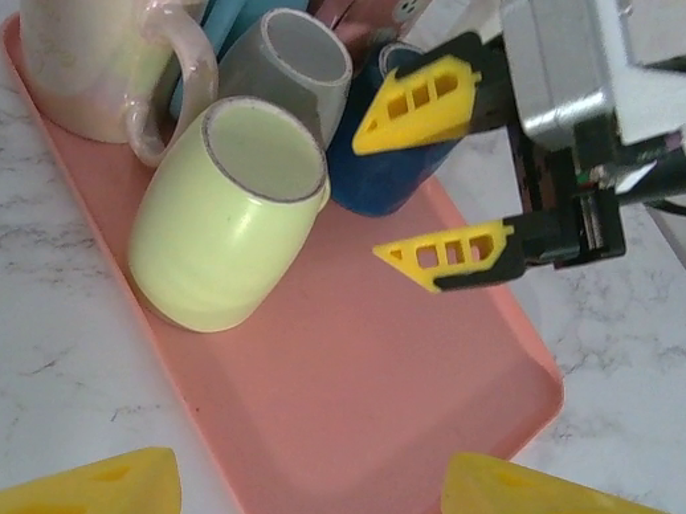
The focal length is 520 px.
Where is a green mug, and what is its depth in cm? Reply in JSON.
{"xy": [237, 192], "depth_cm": 20.4}
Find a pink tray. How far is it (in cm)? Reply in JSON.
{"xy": [331, 407], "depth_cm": 30.2}
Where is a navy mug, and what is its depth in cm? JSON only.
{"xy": [370, 184], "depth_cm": 35.2}
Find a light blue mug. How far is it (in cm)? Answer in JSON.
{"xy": [228, 19], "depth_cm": 28.1}
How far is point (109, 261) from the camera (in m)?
0.266
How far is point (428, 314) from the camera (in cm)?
36.8
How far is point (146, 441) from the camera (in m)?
0.251
